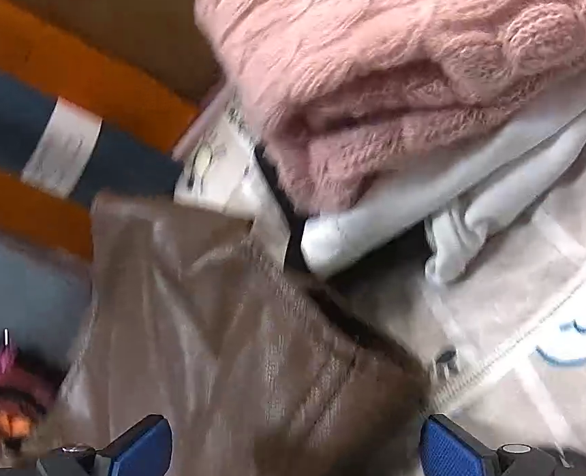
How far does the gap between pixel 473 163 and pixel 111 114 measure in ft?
1.08

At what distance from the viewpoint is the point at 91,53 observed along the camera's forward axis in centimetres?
36.3

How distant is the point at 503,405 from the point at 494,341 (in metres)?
0.02

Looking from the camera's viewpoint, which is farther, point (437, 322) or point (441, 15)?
point (437, 322)

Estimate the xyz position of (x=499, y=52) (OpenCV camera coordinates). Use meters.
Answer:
(0.054, -0.050, 0.120)

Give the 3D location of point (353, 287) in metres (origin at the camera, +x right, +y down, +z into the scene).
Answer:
(0.021, 0.017, 0.176)

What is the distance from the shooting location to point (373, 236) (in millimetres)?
158

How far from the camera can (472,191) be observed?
0.14m

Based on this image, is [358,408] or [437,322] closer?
[358,408]

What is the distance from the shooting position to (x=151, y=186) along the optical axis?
361 millimetres

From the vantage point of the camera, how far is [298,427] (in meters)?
0.12

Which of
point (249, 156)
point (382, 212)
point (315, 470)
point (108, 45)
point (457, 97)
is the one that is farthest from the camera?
point (108, 45)

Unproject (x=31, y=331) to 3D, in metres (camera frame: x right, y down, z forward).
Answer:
(-0.242, 0.081, 0.420)

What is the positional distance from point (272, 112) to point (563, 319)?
10.1cm

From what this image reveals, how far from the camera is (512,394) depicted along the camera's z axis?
0.12 metres

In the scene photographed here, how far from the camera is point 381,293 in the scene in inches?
6.51

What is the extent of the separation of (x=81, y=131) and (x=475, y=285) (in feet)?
0.95

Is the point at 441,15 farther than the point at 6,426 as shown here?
No

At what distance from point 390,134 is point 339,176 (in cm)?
2.0

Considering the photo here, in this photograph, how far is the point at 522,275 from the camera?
129 mm

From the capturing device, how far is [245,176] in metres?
0.28

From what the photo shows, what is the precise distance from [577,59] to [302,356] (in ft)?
0.35

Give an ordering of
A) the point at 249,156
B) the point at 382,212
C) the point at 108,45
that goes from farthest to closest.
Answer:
the point at 108,45
the point at 249,156
the point at 382,212
